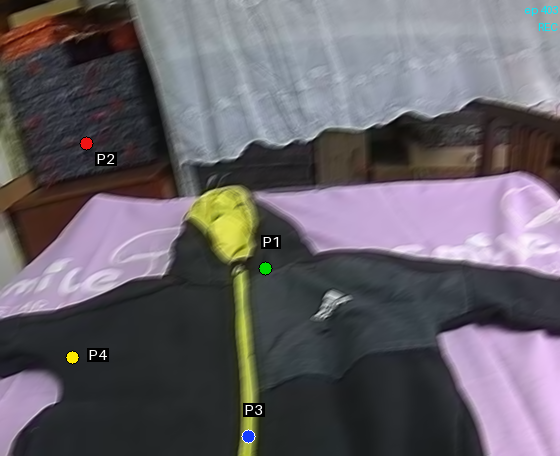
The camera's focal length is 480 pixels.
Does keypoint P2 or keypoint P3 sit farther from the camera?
Keypoint P2
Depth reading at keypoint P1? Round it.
55 cm
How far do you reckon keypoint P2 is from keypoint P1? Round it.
125 cm
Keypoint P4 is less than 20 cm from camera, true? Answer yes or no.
No
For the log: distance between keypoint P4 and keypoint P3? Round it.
21 cm
